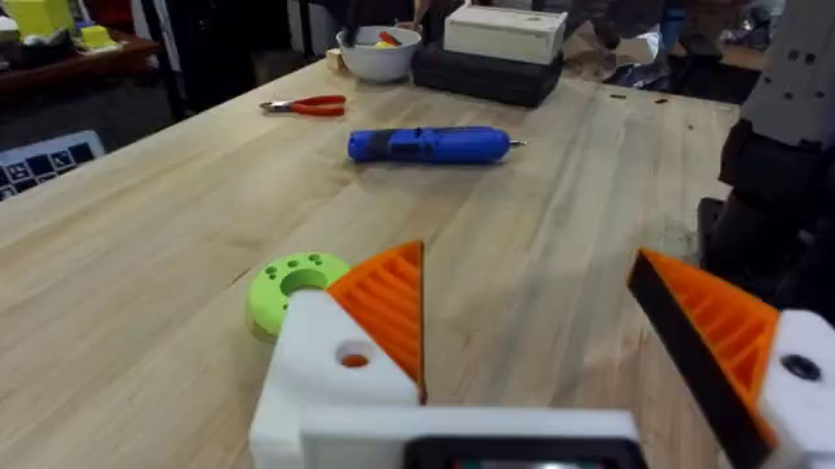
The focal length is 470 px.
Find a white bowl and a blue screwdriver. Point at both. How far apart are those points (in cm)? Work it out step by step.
White bowl: pixel (379, 64), depth ≈ 81.6 cm
Blue screwdriver: pixel (439, 145), depth ≈ 58.9 cm
Offset in the image plane ≈ 20.5 cm
Depth offset = 81.6 - 58.9 = 22.7 cm
Total distance = sqrt(offset in the image plane^2 + depth offset^2) = sqrt(20.5^2 + 22.7^2) = 30.6 cm
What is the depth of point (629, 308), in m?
0.41
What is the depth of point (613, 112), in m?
0.78
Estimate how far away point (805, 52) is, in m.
0.33
